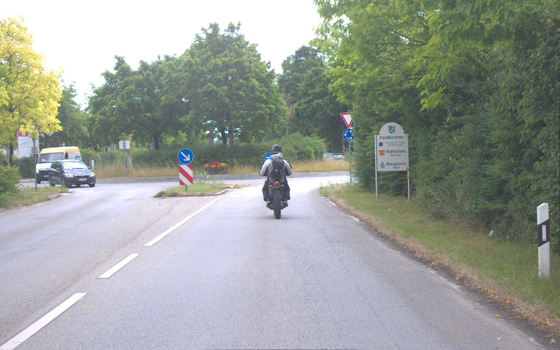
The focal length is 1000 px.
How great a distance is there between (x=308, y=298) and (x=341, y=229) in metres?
9.85

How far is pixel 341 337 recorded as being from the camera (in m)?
8.50

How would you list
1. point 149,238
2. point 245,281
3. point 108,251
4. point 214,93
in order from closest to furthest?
point 245,281 < point 108,251 < point 149,238 < point 214,93

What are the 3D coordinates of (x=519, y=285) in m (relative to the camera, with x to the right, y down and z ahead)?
(2.62, 1.23, 10.85)

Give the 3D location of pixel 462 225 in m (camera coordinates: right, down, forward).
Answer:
(3.81, 1.10, 20.70)

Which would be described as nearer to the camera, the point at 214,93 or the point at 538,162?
the point at 538,162

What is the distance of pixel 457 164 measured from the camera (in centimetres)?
2193

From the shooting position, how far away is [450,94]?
2287 centimetres

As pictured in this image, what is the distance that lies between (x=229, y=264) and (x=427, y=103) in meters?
14.5

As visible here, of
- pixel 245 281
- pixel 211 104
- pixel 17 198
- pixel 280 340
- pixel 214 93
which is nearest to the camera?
pixel 280 340

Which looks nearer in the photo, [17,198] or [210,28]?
[17,198]

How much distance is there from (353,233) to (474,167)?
2755 millimetres

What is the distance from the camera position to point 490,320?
9.37m

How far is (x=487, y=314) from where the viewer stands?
9.66 m

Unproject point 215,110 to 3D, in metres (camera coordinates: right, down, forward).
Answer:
(-3.96, -3.80, 62.87)

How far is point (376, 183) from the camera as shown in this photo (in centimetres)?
3825

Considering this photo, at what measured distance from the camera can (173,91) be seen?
71.9 m

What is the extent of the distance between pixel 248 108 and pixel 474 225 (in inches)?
1866

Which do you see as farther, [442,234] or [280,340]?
[442,234]

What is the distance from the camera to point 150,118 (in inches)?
2806

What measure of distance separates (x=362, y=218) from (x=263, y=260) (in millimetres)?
10165

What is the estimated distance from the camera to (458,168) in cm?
2259

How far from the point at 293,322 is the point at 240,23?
55.5m
